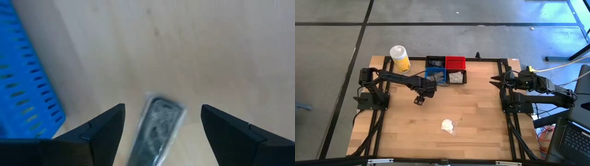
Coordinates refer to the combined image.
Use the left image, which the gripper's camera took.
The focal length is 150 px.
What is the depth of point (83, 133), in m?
0.06
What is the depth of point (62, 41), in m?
0.13
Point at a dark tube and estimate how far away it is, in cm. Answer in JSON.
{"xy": [156, 129], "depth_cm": 14.4}
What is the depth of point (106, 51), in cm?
13.1
